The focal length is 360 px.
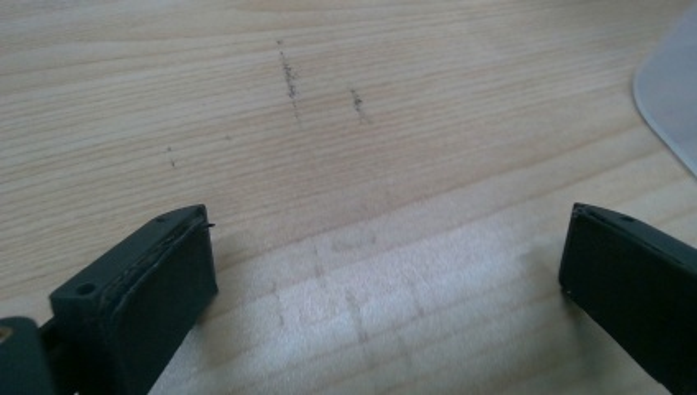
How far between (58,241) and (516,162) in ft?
0.47

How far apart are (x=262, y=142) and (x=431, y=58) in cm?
7.1

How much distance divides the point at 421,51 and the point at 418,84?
1.7 cm

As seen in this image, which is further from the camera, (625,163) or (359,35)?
(359,35)

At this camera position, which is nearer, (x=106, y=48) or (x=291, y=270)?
(x=291, y=270)

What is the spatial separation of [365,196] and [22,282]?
0.325 ft

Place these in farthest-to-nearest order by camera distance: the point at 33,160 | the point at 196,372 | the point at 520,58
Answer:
the point at 520,58 > the point at 33,160 > the point at 196,372

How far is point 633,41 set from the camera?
139 millimetres

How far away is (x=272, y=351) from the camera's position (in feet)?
0.30

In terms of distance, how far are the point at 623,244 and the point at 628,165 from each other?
62 mm

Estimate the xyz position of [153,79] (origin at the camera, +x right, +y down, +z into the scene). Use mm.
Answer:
(-72, -43, 130)

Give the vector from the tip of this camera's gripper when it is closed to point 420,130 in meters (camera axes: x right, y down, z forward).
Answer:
(0.015, -0.030, 0.007)

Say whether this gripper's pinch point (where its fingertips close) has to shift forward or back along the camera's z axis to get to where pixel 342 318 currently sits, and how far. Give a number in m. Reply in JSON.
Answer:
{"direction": "back", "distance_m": 0.019}

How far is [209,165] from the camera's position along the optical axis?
0.12m

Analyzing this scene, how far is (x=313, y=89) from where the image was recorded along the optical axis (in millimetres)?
129

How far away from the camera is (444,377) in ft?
0.29

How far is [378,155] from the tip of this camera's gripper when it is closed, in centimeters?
2.1

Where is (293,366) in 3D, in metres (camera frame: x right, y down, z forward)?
(-0.014, 0.042, 0.089)

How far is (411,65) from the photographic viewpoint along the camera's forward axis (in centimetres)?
13.4

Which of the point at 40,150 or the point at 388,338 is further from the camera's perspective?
the point at 40,150

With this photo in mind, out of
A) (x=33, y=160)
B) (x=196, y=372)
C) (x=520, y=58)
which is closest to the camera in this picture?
(x=196, y=372)

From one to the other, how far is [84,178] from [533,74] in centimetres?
15.9

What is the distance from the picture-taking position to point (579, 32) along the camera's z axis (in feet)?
0.47

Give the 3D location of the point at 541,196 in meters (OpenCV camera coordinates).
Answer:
(0.060, 0.000, 0.110)

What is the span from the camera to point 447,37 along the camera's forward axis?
0.14 metres

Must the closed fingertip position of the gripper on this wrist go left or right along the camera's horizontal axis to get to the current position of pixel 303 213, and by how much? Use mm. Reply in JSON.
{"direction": "left", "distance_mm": 23}

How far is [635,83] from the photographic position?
0.13m
